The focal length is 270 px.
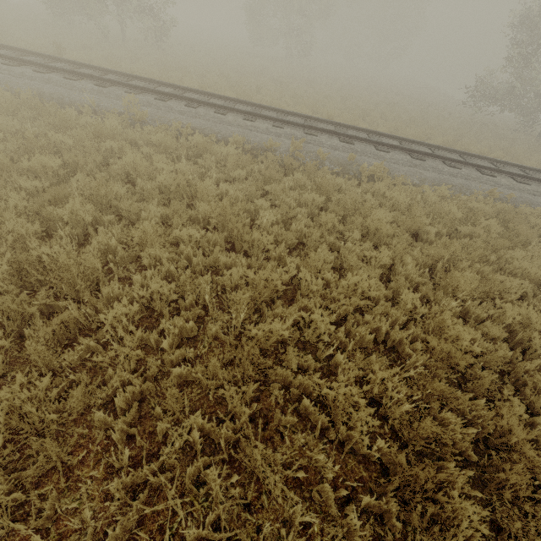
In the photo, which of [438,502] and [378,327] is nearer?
[438,502]

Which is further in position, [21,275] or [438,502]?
[21,275]

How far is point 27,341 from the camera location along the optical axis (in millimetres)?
3049

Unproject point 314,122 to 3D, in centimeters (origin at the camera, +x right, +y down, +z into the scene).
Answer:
(181, -618, 1127)

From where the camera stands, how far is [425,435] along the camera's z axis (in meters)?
2.88

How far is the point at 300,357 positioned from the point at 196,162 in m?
6.79

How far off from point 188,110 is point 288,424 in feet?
34.0

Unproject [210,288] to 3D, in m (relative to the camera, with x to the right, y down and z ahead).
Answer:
(-1.00, 0.31, 4.54)

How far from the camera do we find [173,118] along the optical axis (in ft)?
29.6

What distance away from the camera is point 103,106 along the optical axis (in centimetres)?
880

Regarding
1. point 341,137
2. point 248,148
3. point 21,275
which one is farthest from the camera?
point 341,137

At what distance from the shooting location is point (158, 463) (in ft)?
8.64

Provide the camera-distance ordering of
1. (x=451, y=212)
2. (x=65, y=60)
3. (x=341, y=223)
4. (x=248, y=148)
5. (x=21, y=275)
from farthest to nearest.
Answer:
(x=65, y=60) → (x=248, y=148) → (x=451, y=212) → (x=341, y=223) → (x=21, y=275)

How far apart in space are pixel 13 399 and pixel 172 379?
1.55m

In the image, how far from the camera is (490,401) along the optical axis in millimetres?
3924

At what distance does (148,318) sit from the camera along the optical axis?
154 inches

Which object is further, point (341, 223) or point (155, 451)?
point (341, 223)

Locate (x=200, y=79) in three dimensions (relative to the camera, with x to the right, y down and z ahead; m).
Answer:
(-4.08, -11.20, 15.83)

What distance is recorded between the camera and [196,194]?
5801 millimetres

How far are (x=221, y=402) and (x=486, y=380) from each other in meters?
3.59

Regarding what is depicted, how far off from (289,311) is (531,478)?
3506 mm

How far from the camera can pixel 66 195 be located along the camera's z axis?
5160mm

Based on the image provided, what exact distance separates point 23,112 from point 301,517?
37.0ft
